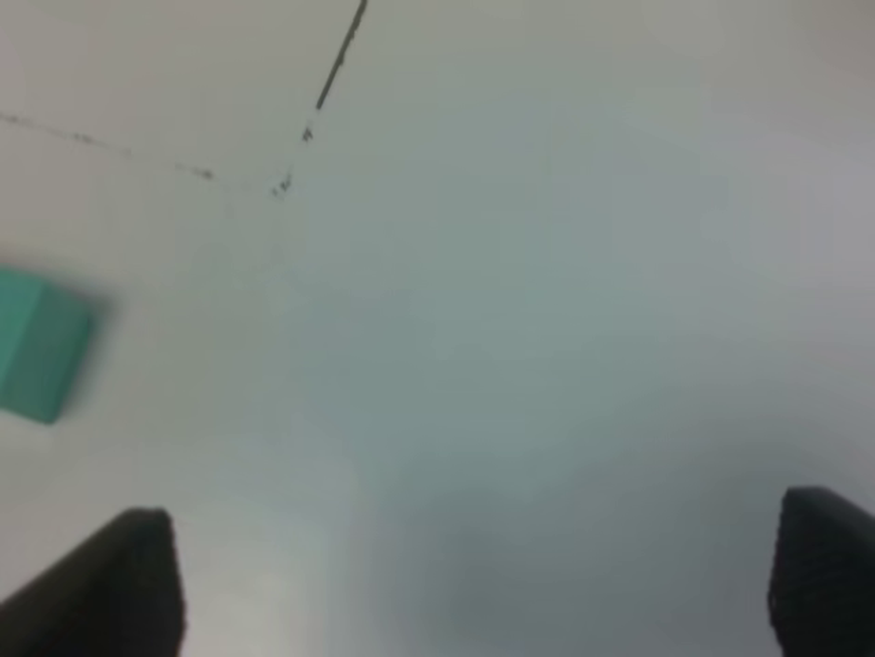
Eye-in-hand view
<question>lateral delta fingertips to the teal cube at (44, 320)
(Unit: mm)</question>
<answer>Left 116 mm.</answer>
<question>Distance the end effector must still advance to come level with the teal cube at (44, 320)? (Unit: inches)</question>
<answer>5.3 in.</answer>
